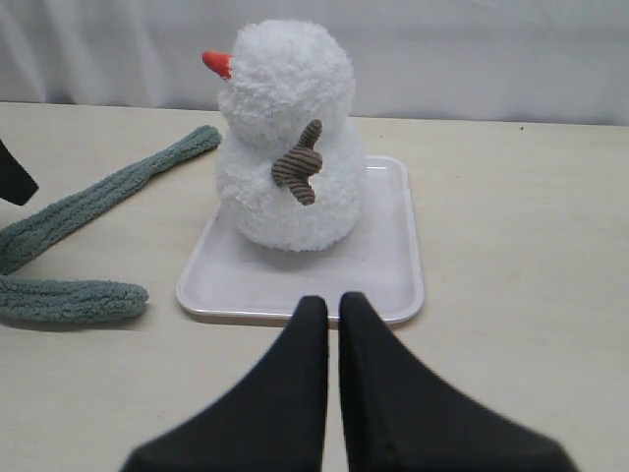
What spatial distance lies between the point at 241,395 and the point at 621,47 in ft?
2.270

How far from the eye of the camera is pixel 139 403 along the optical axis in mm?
314

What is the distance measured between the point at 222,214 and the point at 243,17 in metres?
0.309

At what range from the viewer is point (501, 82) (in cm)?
64.3

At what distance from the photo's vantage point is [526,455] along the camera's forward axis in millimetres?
51

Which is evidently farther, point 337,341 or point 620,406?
point 620,406

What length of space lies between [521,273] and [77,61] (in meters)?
0.672

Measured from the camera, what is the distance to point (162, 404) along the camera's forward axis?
31.3 cm

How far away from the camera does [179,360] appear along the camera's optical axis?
342 millimetres

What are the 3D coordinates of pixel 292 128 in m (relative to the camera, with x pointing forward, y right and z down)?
(0.351, -0.015, -0.064)

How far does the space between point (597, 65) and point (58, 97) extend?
0.769 m

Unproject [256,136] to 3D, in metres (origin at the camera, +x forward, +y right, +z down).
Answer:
(0.369, -0.044, -0.061)

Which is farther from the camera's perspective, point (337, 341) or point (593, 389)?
point (593, 389)

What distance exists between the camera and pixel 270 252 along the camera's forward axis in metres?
0.440

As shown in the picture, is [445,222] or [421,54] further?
[421,54]

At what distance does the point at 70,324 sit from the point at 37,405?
70mm

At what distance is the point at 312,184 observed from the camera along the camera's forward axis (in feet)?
1.220

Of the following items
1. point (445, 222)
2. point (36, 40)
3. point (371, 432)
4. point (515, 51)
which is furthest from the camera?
point (36, 40)

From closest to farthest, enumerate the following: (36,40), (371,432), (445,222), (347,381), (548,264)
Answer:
(371,432) → (347,381) → (548,264) → (445,222) → (36,40)

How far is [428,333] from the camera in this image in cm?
35.6

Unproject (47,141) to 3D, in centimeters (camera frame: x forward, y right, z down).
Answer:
(65.1, -35.4, -10.1)

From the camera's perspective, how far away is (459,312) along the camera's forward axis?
373mm

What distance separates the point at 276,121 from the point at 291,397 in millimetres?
297
